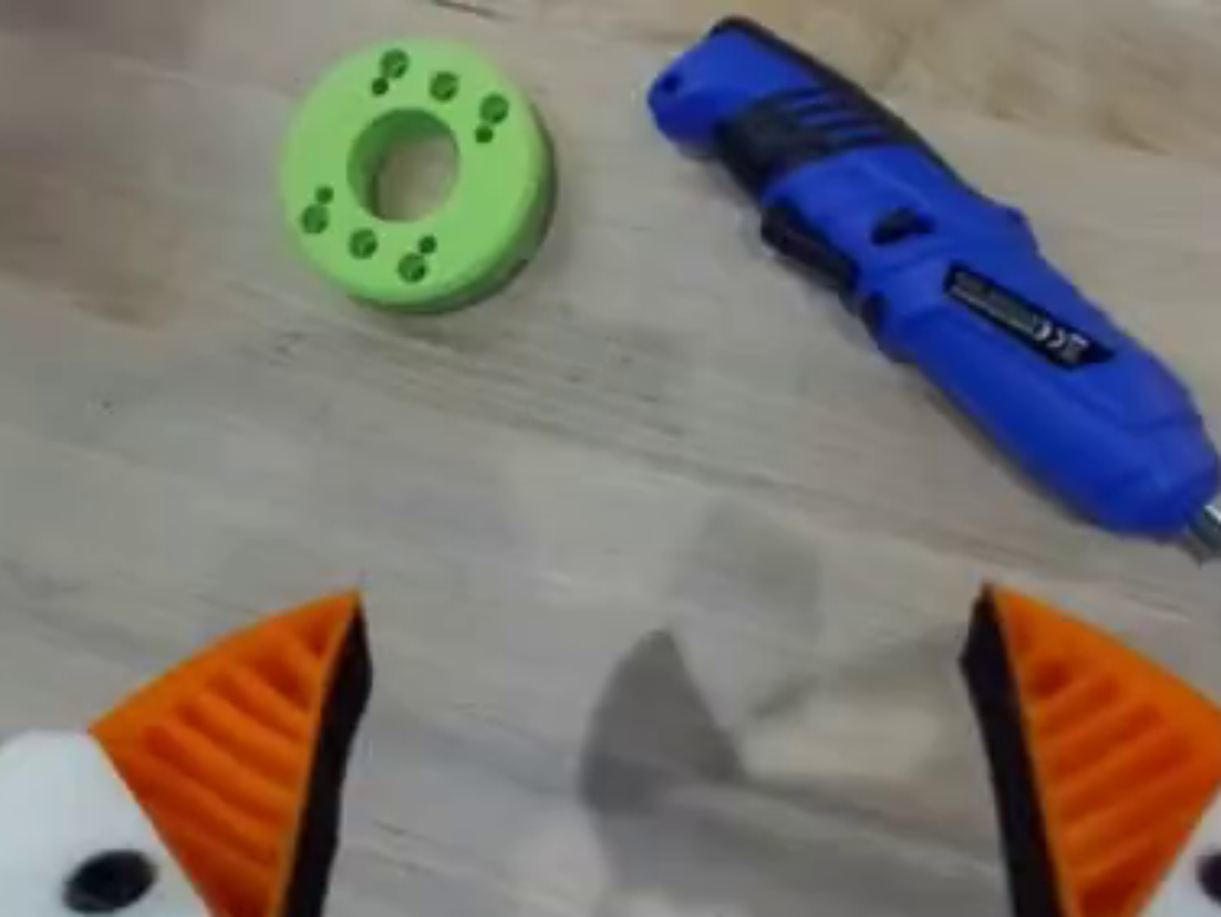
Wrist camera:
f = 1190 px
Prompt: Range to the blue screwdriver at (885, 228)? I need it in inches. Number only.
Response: 13.4

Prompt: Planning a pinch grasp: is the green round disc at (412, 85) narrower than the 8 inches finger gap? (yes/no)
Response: yes

